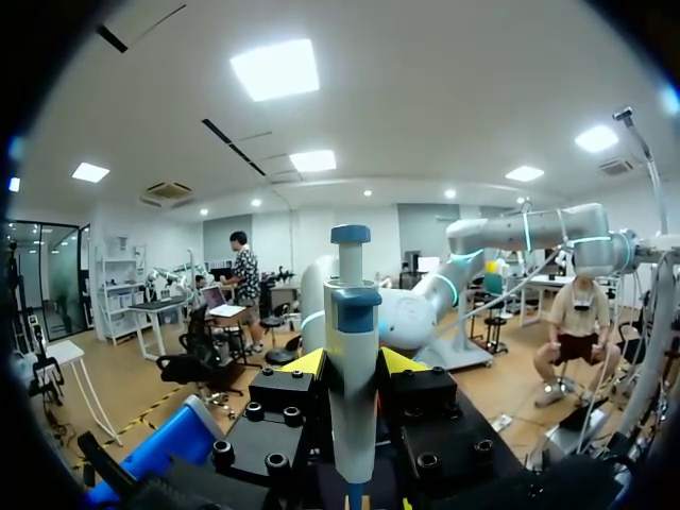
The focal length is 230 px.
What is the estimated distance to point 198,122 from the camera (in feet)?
4.909

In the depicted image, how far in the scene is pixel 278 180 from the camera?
11.749 ft

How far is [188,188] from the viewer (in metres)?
3.003

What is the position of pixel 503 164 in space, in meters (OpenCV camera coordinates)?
(2.505, -1.676, 2.817)

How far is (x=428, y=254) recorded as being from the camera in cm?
533.6

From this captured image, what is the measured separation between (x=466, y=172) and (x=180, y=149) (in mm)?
4406

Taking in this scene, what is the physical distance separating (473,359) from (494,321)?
0.629 meters

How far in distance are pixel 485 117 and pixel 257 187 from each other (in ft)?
12.027

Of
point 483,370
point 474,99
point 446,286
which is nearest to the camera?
point 446,286

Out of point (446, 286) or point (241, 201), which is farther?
point (241, 201)

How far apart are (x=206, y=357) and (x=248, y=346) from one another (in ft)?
4.883

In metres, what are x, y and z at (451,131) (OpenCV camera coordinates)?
(1.190, -1.603, 2.145)

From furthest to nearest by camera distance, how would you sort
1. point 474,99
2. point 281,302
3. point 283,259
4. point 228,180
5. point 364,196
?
point 283,259 → point 364,196 → point 281,302 → point 228,180 → point 474,99

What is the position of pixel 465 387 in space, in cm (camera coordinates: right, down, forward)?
(104.8, 110.9, 164.8)

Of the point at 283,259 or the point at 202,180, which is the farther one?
the point at 283,259

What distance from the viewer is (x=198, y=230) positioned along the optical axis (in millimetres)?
5240

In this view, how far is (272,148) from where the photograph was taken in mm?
2433

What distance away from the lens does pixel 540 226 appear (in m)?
0.414

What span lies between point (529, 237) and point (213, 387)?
256.3 centimetres

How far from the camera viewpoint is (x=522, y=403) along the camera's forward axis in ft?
3.824

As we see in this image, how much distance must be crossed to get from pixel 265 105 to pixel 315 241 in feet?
12.233

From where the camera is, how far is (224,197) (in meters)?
3.624

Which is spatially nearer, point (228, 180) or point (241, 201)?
point (228, 180)
